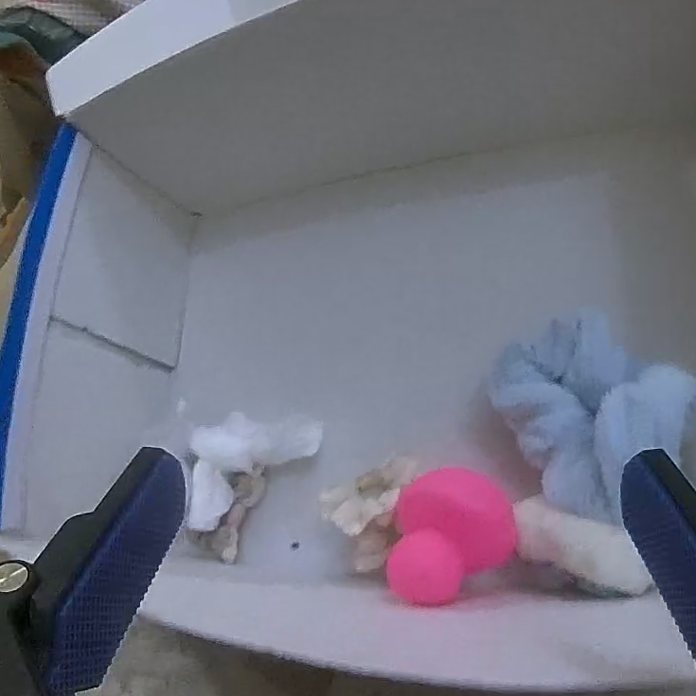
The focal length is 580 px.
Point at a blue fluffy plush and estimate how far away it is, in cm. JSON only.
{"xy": [581, 407], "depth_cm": 20.6}
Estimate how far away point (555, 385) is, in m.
0.210
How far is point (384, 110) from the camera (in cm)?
27.4
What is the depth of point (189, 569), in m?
0.257
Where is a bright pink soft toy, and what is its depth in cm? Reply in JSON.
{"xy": [455, 506], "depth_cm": 18.7}
